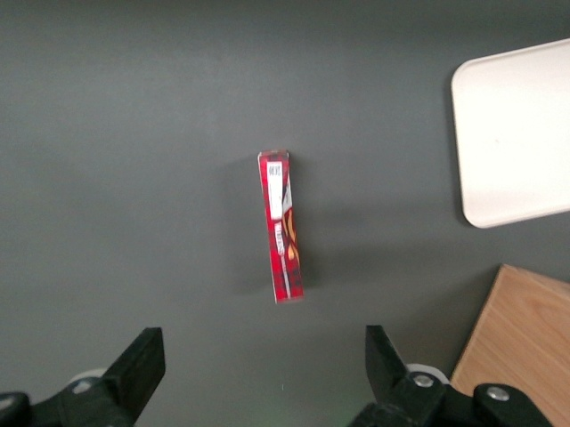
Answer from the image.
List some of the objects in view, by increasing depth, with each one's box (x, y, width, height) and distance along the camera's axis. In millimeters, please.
1. red box: [258, 150, 46, 152], 449 mm
2. white tray: [452, 39, 118, 189], 539 mm

